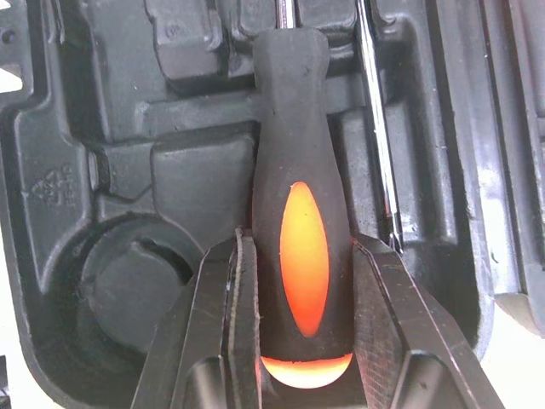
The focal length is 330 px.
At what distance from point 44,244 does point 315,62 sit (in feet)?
0.319

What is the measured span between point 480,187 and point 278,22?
0.079 m

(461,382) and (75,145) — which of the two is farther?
(75,145)

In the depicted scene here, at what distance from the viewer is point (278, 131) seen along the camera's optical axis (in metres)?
0.089

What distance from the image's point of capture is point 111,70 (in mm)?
118

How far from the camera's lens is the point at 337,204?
8.6cm

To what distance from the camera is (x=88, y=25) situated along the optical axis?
0.384 ft

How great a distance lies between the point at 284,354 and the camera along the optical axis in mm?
81

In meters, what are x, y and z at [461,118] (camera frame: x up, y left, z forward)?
(0.024, -0.053, 0.092)

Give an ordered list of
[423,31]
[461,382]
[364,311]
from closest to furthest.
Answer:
1. [461,382]
2. [364,311]
3. [423,31]

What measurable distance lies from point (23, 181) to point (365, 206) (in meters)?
0.108

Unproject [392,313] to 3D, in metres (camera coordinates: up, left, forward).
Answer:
(-0.020, -0.022, 0.061)

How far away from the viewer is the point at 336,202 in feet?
0.280

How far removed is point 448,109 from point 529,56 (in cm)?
2.8

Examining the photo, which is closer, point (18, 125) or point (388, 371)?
point (388, 371)

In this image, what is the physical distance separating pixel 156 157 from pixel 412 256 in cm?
8.7

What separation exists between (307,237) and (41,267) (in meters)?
0.083

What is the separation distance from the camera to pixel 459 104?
9.3cm

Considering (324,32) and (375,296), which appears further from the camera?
(324,32)

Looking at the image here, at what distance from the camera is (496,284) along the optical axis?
9.6 cm

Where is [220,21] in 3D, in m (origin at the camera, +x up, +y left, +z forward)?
(0.059, 0.017, 0.107)

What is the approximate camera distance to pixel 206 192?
105 mm

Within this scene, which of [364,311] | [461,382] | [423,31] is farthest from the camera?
[423,31]
